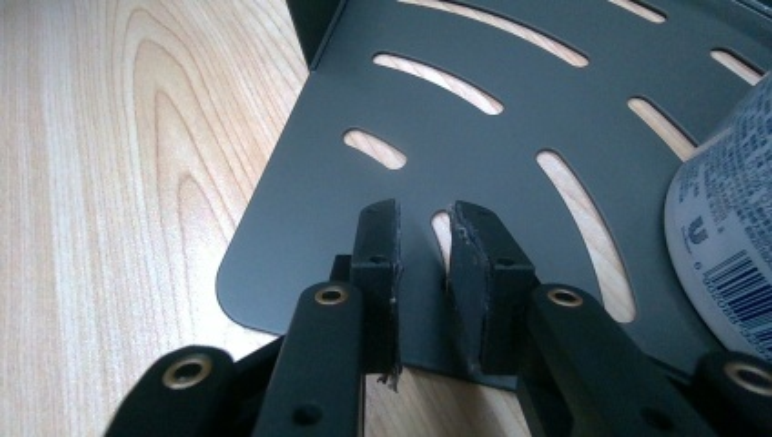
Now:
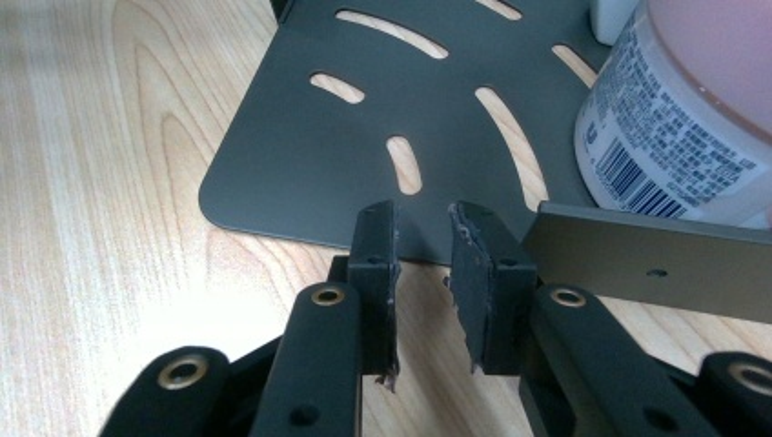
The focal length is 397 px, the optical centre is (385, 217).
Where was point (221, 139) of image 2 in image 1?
[243, 209]
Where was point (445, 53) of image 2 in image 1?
[499, 108]
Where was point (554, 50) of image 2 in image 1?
[630, 104]
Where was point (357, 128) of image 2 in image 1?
[398, 200]
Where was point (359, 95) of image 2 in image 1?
[400, 158]
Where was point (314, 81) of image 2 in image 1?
[348, 139]
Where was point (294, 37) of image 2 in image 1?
[326, 85]
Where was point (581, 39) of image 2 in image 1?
[665, 92]
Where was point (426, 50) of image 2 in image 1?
[477, 103]
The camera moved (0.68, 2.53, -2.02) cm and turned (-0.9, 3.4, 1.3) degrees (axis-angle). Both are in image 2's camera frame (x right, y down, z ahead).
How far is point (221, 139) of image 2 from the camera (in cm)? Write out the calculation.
Same point in image 1: (243, 209)
Lens distortion: small
Corrected for the turn = (243, 209) rotated by (0.9, -3.4, -1.3) degrees = (216, 206)
Disparity in y = 206 - 139 = 67 px
Pixels from centre = 206 - 217 = -11 px
Depth = (focal length * move down - pixels from centre * move ahead) / disparity = (397 * 2.53 - (-11) * (-2.02)) / 67 = (1004.41 - 22.22) / 67 = 982.19 / 67 = 14.7 cm
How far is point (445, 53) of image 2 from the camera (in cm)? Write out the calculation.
Same point in image 1: (499, 108)
Lens distortion: small
Corrected for the turn = (499, 108) rotated by (0.9, -3.4, -1.3) degrees = (472, 101)
Disparity in y = 101 - 53 = 48 px
Pixels from centre = 101 - 217 = -116 px
Depth = (focal length * move down - pixels from centre * move ahead) / disparity = (397 * 2.53 - (-116) * (-2.02)) / 48 = (1004.41 - 234.32) / 48 = 770.09 / 48 = 16.0 cm
